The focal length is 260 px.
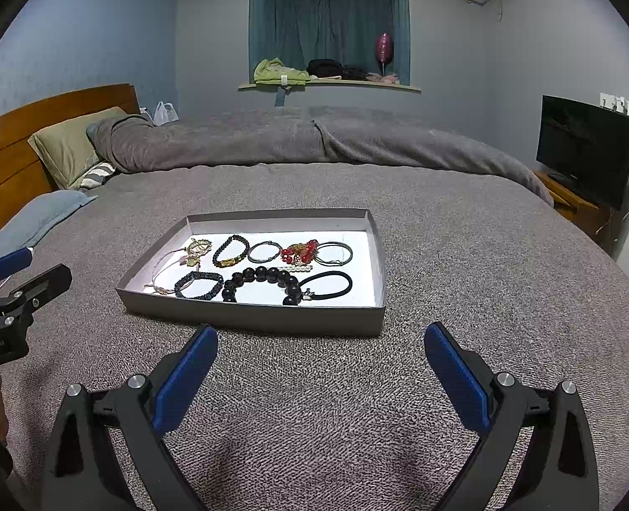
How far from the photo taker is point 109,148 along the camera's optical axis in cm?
81.3

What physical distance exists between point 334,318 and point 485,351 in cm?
14.1

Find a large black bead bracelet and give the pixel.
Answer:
[263, 277]

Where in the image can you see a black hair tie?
[328, 285]

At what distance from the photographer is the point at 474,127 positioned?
1902 millimetres

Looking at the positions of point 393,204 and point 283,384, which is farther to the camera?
point 393,204

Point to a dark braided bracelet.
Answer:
[198, 285]

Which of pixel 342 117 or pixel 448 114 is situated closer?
pixel 342 117

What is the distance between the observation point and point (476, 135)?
1.940 m

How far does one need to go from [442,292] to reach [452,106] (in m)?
2.419

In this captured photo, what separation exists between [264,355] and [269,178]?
20.36 inches

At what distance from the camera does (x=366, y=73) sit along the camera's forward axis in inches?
82.75

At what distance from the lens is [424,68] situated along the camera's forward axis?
169.0 centimetres

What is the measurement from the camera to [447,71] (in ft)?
5.434

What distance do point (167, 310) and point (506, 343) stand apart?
333 mm

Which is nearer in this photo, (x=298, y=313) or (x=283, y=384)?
(x=283, y=384)

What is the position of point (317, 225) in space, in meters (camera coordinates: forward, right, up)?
(0.371, 0.004, 0.043)

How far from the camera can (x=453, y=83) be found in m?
1.713

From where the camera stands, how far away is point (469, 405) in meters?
0.060

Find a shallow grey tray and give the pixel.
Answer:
[254,314]

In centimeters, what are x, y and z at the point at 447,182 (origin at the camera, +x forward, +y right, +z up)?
(57.4, 33.6, 18.5)
